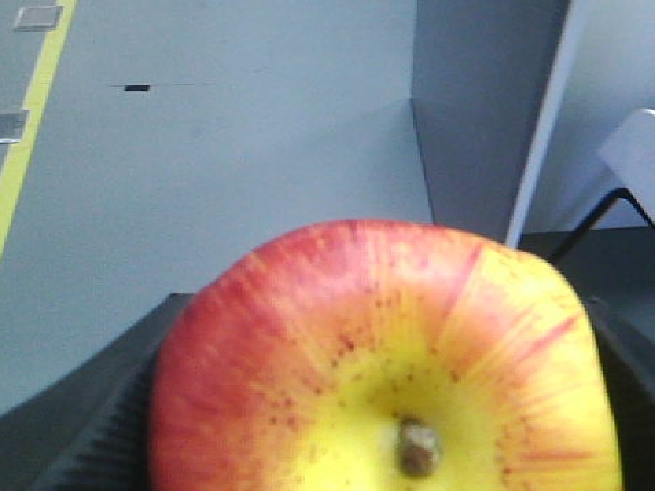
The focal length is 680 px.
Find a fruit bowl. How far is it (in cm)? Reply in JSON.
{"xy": [59, 462], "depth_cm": 7.2}
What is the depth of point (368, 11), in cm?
205.8
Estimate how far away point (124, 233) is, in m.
1.51
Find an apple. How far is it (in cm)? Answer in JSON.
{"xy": [374, 373], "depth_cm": 9.1}
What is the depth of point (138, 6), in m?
2.05
